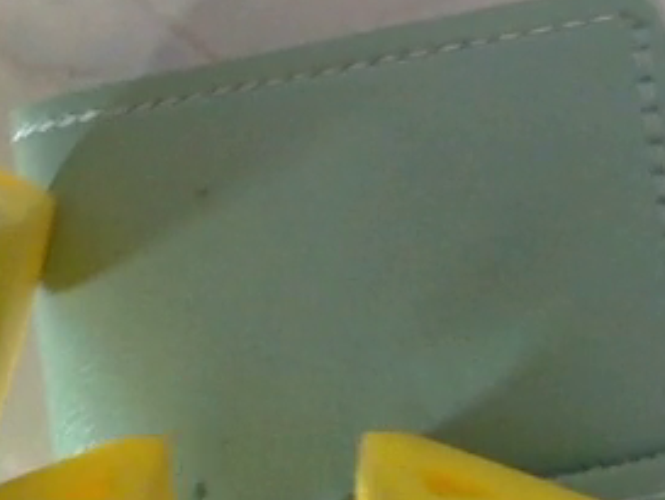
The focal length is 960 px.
Prompt: From where this photo was taken, how far away is the card holder at (408, 220) in cm?
Response: 9.7

Prompt: What's the distance to the spot at pixel (485, 432) from the camera position in cm?
Response: 9.7

Prompt: Let me know the depth of the spot at pixel (305, 191). [cm]
Response: 9.8

